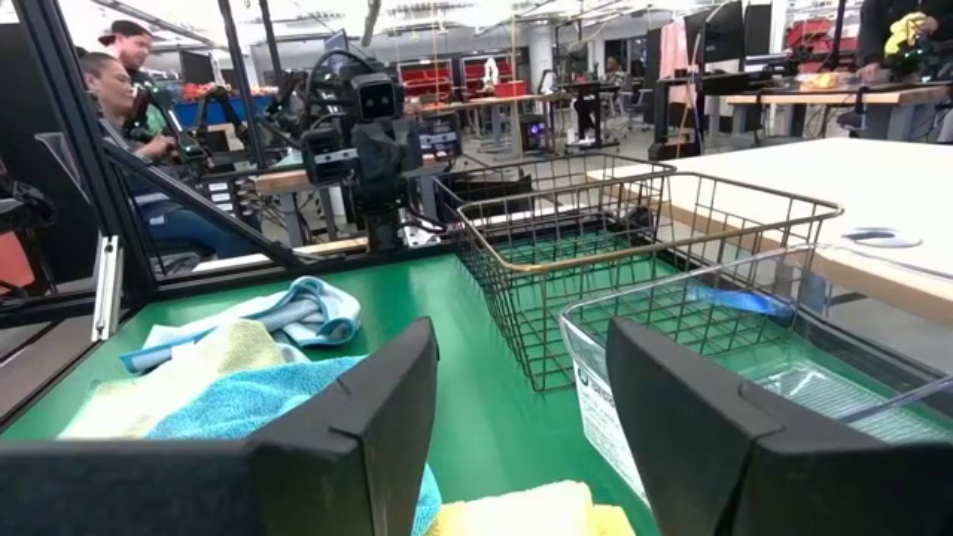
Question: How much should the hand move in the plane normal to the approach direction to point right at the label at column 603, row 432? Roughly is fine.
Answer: right: 7 cm / down: 15 cm

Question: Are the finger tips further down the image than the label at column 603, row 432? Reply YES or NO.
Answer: NO

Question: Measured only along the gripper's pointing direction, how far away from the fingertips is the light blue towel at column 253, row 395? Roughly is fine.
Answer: approx. 20 cm

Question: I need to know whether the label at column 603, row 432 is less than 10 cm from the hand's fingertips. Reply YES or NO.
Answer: NO

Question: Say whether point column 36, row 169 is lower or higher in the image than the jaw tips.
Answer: higher

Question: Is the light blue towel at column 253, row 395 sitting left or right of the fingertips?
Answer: left

